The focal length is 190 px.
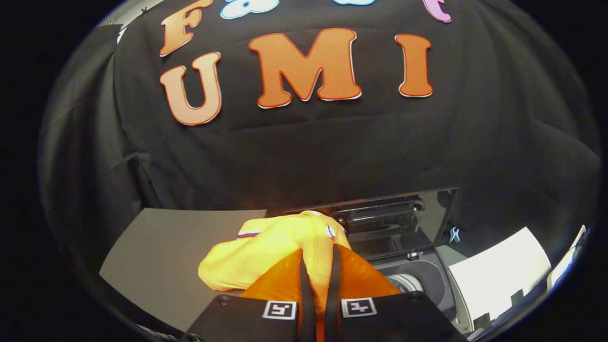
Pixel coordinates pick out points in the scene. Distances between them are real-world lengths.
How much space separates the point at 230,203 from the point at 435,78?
3.748ft

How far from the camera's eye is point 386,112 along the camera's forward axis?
662mm

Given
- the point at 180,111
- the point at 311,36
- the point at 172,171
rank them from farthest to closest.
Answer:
the point at 172,171 → the point at 180,111 → the point at 311,36

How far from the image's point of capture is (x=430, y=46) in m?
0.492

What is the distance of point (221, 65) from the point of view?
563 millimetres

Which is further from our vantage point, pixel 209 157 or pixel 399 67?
pixel 209 157

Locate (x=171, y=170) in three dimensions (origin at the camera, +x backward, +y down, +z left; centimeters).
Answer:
(-80.0, 0.0, 67.3)

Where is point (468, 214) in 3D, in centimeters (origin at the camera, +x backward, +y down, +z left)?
(-86.5, 34.2, -105.5)

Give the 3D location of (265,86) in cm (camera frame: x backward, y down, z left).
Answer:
(-62.1, -34.6, 14.4)

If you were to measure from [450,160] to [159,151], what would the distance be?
4.674ft

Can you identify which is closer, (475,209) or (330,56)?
(330,56)

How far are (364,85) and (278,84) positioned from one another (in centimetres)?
31.1

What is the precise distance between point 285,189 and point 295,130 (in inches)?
11.61

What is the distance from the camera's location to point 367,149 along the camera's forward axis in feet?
2.412

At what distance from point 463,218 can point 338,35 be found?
135.1cm

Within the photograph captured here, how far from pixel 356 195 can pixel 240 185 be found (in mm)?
524

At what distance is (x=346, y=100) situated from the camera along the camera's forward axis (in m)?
0.650

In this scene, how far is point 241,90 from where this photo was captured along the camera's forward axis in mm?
626

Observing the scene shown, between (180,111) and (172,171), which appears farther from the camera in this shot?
(172,171)

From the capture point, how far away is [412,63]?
54.6cm

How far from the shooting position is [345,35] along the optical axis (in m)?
0.509

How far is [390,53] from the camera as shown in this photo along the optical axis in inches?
21.11

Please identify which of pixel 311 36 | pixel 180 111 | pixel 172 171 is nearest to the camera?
pixel 311 36
